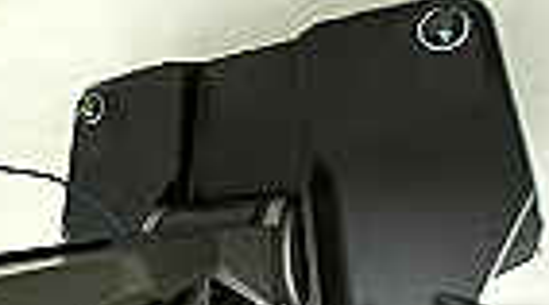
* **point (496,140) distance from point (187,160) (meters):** 0.395
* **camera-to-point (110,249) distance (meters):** 0.209
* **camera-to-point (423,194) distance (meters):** 0.387
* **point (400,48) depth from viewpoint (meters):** 0.421
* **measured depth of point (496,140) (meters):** 0.374
